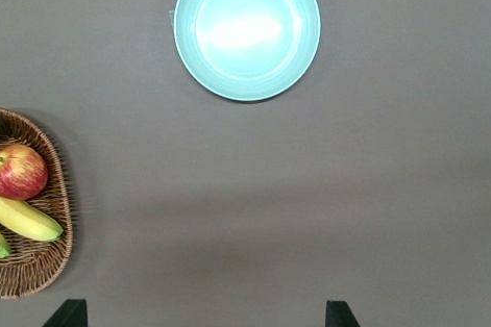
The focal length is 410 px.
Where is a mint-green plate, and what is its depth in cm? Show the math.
Position in the image: (247, 17)
Endpoints: (173, 25), (319, 25)
Span in pixels = 319 - 173 = 146 px
Physical span ≈ 19.7 cm
Distance from the camera = focal length × physical span / span in pixels = 410 × 19.7 / 146 = 55.3 cm
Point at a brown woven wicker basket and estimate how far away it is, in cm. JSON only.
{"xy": [34, 263], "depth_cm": 59.2}
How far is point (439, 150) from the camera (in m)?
0.59
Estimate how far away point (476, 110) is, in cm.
58.3
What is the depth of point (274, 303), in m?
0.62
